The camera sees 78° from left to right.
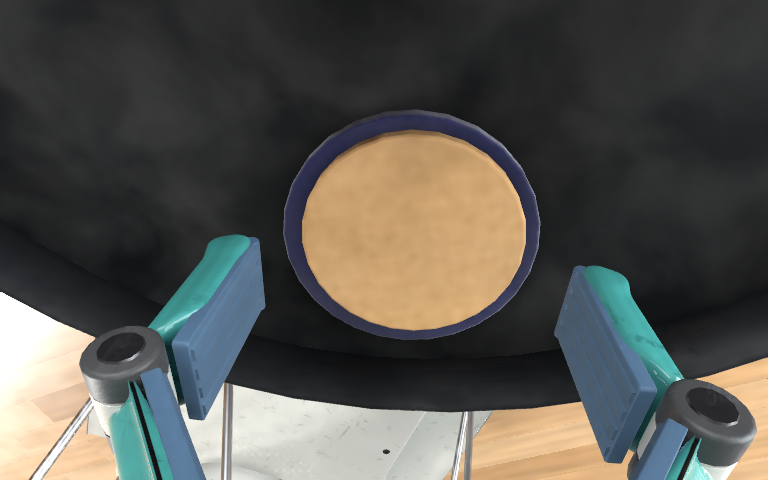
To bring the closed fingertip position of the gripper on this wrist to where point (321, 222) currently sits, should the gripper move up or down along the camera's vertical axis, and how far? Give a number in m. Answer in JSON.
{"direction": "up", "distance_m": 0.021}

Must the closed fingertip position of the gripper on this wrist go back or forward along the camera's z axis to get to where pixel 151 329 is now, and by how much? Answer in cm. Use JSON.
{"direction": "back", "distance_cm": 3.7}

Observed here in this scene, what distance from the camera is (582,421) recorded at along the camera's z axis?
0.832 m

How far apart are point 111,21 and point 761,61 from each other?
0.627ft

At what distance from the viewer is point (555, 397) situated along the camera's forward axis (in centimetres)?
17.4

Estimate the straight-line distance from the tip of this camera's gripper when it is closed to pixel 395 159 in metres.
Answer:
0.042

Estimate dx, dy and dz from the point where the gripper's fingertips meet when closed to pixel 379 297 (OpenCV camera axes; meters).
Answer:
(-0.009, 0.006, 0.037)

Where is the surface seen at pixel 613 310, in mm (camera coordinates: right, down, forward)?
(54, 17, 112)

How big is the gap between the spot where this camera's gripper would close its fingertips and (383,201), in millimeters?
34

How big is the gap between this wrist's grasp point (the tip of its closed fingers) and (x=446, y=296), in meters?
0.038

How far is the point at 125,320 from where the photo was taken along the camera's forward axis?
0.593 ft

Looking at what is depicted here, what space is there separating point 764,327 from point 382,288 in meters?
0.131

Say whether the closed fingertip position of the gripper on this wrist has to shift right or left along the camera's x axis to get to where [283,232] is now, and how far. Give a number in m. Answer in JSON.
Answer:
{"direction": "left", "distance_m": 0.043}

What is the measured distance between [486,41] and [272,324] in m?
0.132

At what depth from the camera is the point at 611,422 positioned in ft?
0.334

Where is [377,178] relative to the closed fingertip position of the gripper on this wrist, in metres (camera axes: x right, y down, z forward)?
(-0.010, -0.034, 0.015)

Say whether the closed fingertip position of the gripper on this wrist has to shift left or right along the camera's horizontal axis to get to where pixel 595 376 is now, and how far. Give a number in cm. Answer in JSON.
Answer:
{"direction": "right", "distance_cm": 4.3}

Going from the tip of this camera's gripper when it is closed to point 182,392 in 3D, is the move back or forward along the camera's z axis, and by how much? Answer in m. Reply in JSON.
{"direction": "back", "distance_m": 0.025}

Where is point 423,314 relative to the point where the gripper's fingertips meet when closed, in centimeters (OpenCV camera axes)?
(0.7, 1.2, 4.0)

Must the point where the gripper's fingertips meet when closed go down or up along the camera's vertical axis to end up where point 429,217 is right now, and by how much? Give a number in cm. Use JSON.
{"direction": "up", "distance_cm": 2.2}
